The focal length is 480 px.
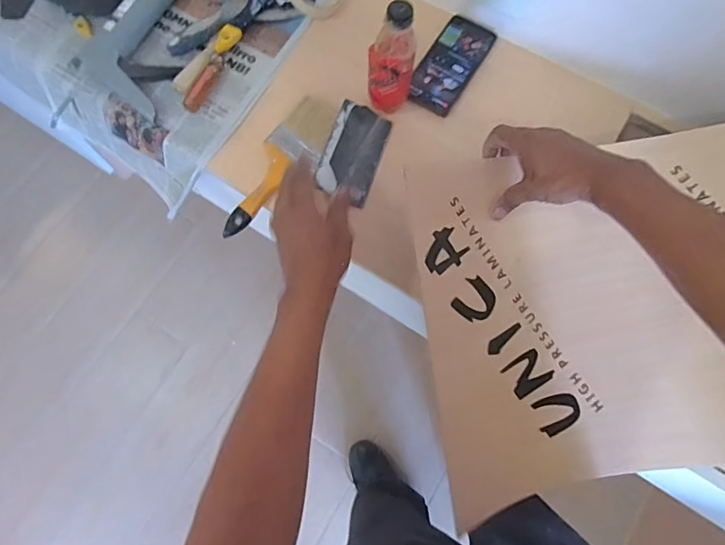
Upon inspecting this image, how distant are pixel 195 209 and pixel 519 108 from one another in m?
1.02

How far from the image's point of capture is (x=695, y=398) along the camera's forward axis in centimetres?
63.2

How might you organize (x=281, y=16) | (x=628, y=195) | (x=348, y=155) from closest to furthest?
(x=628, y=195), (x=348, y=155), (x=281, y=16)

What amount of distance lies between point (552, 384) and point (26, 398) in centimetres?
149.2

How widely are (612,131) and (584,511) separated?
1.05m

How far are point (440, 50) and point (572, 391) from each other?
51.0 centimetres

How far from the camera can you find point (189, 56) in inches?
27.22

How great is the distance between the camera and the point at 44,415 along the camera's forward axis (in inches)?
54.09

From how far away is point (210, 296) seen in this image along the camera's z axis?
55.28 inches

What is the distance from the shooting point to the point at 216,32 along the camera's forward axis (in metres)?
0.69

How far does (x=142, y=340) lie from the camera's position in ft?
4.66

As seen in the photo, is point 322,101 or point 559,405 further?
point 322,101

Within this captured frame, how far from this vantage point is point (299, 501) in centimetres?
40.5

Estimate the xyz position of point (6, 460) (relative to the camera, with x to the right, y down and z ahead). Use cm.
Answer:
(-99.8, 52.5, 129.4)

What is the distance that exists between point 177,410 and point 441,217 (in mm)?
1148

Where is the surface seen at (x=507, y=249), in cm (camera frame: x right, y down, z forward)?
(17.0, -3.0, 58.2)

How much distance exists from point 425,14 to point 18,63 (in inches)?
25.53

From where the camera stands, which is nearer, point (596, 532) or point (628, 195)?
point (628, 195)

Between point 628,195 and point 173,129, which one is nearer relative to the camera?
point 628,195

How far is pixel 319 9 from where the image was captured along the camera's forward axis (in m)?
0.71

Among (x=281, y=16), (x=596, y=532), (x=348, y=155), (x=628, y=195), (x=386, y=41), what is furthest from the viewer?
(x=596, y=532)

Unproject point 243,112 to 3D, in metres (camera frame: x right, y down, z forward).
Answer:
(-0.178, -0.239, 0.680)

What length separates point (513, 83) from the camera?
71.1 cm
